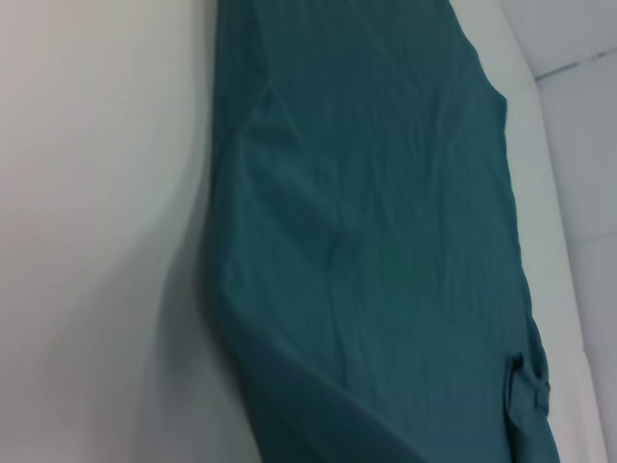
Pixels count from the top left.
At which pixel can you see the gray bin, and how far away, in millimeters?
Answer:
no gray bin in view
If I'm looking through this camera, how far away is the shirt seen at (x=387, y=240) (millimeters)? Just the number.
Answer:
379
